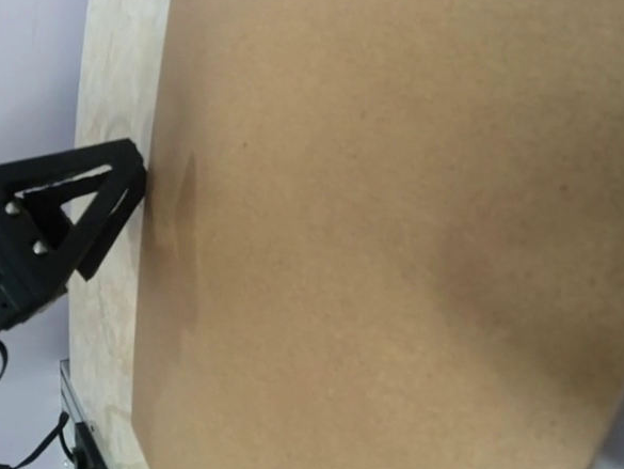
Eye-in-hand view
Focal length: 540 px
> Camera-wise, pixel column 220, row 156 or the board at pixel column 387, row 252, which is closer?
Between pixel column 220, row 156 and the board at pixel column 387, row 252, the one that comes first in depth is the board at pixel column 387, row 252.
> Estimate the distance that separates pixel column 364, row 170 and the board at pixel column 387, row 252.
The distance separating pixel column 364, row 170 and the board at pixel column 387, row 252 is roughly 2.8 cm.
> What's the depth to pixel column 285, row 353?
Pixel column 285, row 353 appears at a camera distance of 21.7 cm.
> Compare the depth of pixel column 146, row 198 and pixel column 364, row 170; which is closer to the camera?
Between pixel column 146, row 198 and pixel column 364, row 170, the lens is nearest to pixel column 364, row 170.
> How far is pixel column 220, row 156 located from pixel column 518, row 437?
The straight-line distance between pixel column 220, row 156 and pixel column 518, row 437 is 18.5 cm.
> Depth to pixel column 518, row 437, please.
The range from the camera to pixel column 518, row 437 is 12.6 cm.
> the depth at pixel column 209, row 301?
The estimated depth of pixel column 209, row 301 from the camera is 26.8 cm.
